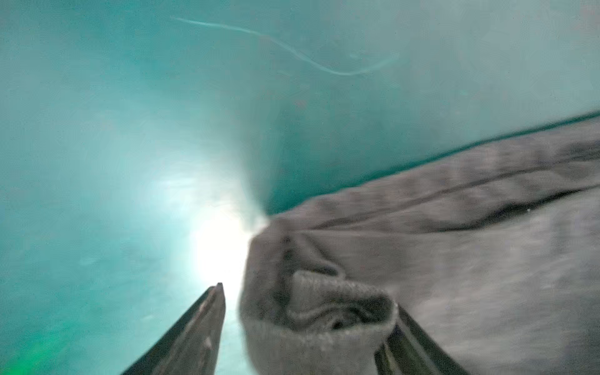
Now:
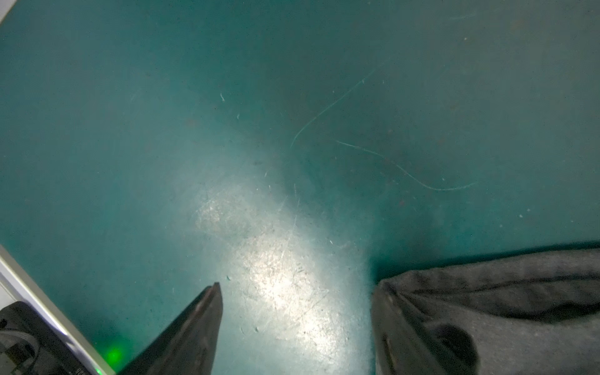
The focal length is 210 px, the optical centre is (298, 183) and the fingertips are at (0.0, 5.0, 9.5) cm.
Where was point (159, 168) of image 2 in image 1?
out of view
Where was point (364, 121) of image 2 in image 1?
out of view
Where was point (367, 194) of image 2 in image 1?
[252, 100]
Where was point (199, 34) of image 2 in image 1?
out of view
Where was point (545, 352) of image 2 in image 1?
[475, 270]
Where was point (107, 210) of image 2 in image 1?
out of view
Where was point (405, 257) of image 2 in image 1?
[317, 182]
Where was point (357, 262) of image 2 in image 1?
[254, 202]
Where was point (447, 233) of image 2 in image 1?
[371, 136]
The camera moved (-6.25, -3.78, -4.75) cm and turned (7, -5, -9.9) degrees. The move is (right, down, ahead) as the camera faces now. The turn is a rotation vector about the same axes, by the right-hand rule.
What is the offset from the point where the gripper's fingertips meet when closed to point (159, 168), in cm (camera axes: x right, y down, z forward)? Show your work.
In image 1: out of view, so can't triangulate
Estimated depth ≈ 17.5 cm
Right of the camera ≈ -11.6 cm
Down from the camera ≈ -1.1 cm
From the fingertips = (right, down, depth) − fingertips = (-11.6, -1.1, 17.5) − (0.0, 5.0, 9.5) = (-11.6, -6.1, 8.0) cm
If I closed now, would that point be between the fingertips? no
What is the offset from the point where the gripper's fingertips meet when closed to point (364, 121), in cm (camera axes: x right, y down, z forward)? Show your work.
In image 1: out of view, so can't triangulate
Estimated depth ≈ 15.7 cm
Right of the camera ≈ 4.9 cm
Down from the camera ≈ -4.4 cm
From the fingertips = (right, down, depth) − fingertips = (4.9, -4.4, 15.7) − (0.0, 5.0, 9.5) = (4.9, -9.4, 6.2) cm
If I closed now, would that point be between the fingertips? no
